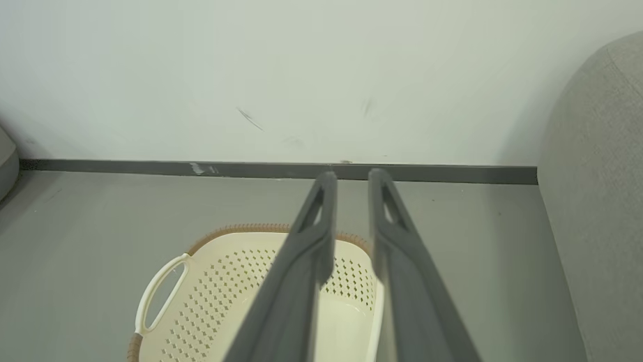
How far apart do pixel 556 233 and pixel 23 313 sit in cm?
91.5

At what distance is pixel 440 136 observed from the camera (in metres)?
0.60

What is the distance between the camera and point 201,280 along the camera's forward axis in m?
0.51

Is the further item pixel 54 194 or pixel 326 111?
pixel 54 194

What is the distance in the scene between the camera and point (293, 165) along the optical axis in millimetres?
754

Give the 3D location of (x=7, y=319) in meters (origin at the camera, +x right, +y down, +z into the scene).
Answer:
(-0.599, 0.264, 0.658)

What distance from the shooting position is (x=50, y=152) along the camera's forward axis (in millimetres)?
964

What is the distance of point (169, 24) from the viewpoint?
0.58 m

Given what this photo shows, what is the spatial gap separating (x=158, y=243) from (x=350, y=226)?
40.0 cm

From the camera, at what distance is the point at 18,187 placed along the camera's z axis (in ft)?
3.21

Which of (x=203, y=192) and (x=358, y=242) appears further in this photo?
(x=203, y=192)

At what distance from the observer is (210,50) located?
0.60 metres

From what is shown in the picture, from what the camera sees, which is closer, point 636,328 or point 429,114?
point 636,328

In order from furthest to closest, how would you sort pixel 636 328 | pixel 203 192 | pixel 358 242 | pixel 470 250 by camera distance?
pixel 203 192 → pixel 470 250 → pixel 358 242 → pixel 636 328

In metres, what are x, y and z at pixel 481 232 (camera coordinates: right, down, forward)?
(0.275, 0.088, 0.584)

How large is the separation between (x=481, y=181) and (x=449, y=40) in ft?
0.96

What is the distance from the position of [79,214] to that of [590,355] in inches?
39.28

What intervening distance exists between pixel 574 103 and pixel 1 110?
1.24 m

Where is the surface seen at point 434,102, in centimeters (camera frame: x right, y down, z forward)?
(18.6, -13.0, 55.7)

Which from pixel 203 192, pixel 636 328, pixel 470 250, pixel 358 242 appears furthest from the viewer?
pixel 203 192

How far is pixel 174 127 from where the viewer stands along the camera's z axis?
2.509 ft

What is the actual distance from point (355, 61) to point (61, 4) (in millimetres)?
539

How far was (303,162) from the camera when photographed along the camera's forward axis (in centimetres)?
74.3
